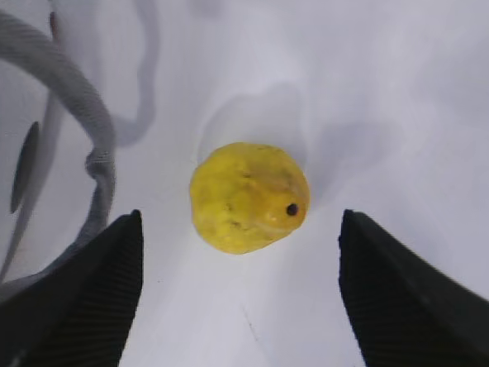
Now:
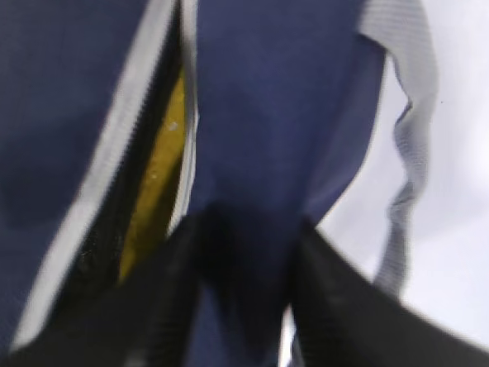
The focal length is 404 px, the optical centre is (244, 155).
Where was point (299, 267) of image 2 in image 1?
on the gripper
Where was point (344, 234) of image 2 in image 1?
hidden
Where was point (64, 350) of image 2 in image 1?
on the gripper
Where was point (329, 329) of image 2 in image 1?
on the gripper
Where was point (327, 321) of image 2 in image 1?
on the gripper
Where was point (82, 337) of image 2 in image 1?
on the gripper
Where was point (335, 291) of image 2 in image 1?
on the gripper
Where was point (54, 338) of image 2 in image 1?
on the gripper
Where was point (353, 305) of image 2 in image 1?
on the gripper
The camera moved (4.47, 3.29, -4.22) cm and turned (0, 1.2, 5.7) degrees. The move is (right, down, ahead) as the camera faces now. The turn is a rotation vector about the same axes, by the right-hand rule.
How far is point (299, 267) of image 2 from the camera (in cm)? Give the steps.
Same point in image 1: it moves with the camera, so can't triangulate
Depth ≈ 9.2 cm
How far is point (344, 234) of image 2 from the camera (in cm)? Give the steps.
Same point in image 1: hidden, so can't triangulate
Depth ≈ 31.7 cm
